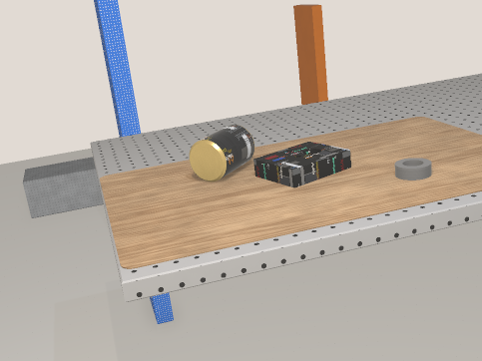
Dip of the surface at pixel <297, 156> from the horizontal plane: 1 deg
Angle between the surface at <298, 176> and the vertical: 1 deg
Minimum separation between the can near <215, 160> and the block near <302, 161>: 0.030 m
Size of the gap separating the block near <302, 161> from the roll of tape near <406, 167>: 0.083 m
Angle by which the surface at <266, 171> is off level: 90 deg
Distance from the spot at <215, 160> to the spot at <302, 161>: 0.146 m
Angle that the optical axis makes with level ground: 18 deg
